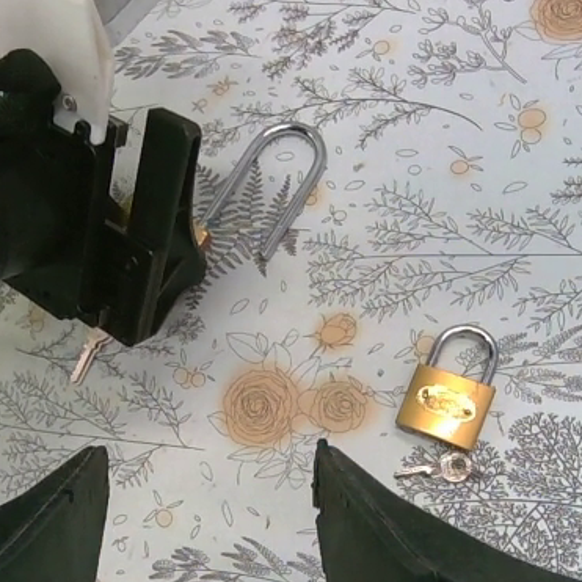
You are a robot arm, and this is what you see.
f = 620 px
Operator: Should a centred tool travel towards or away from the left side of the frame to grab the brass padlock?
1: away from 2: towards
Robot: 1
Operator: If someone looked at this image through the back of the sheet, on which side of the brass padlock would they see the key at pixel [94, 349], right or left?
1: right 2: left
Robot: 1
